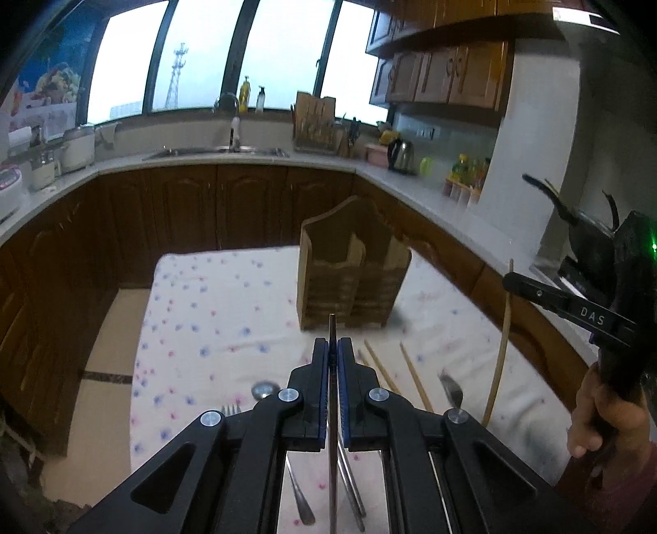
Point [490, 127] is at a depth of 101 cm.
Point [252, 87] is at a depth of 135 cm.
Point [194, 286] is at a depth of 44 cm.
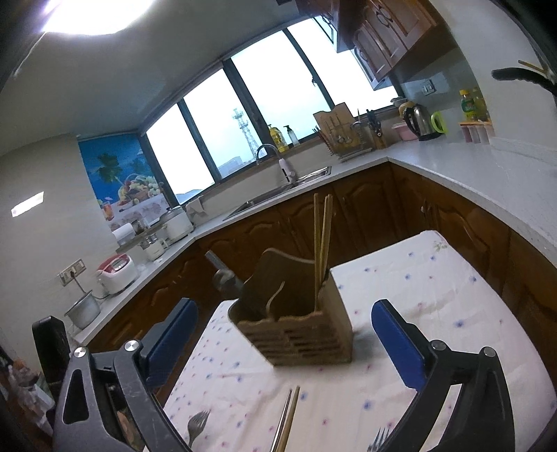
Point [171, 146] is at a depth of 183 cm.
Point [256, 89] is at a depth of 144 cm.
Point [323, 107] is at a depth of 139 cm.
